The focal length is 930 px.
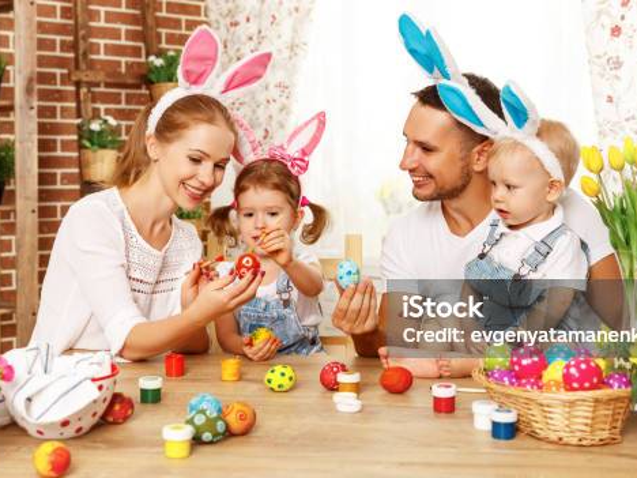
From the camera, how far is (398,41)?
413 cm

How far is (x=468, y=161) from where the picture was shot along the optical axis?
7.19 feet

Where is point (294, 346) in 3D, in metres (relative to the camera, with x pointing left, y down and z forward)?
(0.07, 0.30, 2.64)

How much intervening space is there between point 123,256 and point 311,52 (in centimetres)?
250

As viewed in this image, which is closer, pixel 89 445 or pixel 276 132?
pixel 89 445

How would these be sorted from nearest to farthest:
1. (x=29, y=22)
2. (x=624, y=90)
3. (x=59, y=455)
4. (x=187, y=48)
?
(x=59, y=455), (x=187, y=48), (x=624, y=90), (x=29, y=22)

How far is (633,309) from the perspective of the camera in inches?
69.6

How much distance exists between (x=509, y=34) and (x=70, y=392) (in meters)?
2.80

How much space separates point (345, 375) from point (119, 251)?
692 mm

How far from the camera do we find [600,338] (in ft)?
5.32

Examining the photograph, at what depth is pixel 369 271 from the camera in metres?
4.17

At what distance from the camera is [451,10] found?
3.96 metres

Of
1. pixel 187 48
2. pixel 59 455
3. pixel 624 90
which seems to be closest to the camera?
pixel 59 455

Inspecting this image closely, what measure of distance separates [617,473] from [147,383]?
0.87 metres

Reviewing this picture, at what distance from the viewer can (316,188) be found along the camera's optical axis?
4.39m

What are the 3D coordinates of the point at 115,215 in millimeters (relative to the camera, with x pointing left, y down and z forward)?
(500, -57, 2293)

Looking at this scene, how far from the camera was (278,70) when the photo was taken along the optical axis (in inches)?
178

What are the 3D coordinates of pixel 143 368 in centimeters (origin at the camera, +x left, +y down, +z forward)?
(40, 29, 213)

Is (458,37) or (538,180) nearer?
(538,180)

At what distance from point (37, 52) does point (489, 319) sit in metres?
3.15

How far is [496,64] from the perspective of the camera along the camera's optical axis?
3.83 m

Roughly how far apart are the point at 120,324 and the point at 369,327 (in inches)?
22.6
